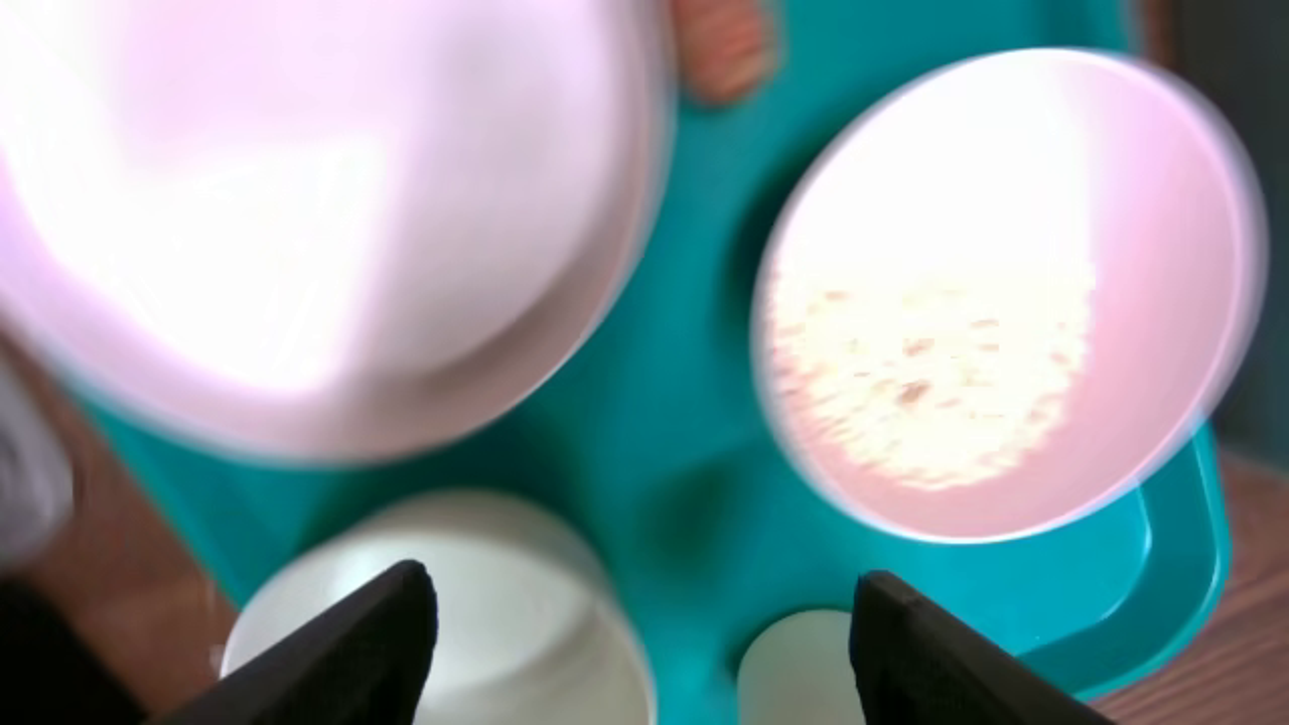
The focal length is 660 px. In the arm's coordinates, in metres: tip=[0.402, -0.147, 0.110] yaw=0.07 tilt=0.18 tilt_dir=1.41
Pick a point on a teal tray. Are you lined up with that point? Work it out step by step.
Teal tray: at (633, 446)
Spot straight below the gripper: (628, 371)
Error right in the image ≈ 0.002 m
Error up in the image ≈ -0.025 m
Image right, in the arm's axes = (cos(yaw), sin(yaw)) = (cos(0.07), sin(0.07)) = (0.998, 0.070)
Image up, in the arm's axes = (-sin(yaw), cos(yaw)) = (-0.070, 0.998)
Move = error right · image right + error up · image up = 0.002 · (0.998, 0.070) + (-0.025) · (-0.070, 0.998) = (0.004, -0.025) m
Goal = tip + move = (0.402, -0.147) + (0.004, -0.025) = (0.406, -0.172) m
Distance to move = √(0.004² + (-0.025)²) = 0.025 m
Lined up (within 0.02 m)? 0.025 ≥ 0.02, so no
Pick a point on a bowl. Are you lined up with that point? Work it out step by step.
Bowl: at (1044, 160)
Spot straight below the gripper: (628, 371)
Error right in the image ≈ 0.102 m
Error up in the image ≈ 0.063 m
Image right, in the arm's axes = (cos(yaw), sin(yaw)) = (cos(0.07), sin(0.07)) = (0.998, 0.070)
Image up, in the arm's axes = (-sin(yaw), cos(yaw)) = (-0.070, 0.998)
Move = error right · image right + error up · image up = 0.102 · (0.998, 0.070) + 0.063 · (-0.070, 0.998) = (0.097, 0.070) m
Goal = tip + move = (0.402, -0.147) + (0.097, 0.070) = (0.499, -0.077) m
Distance to move = √(0.097² + 0.070²) = 0.120 m
Lined up (within 0.02 m)? 0.120 ≥ 0.02, so no
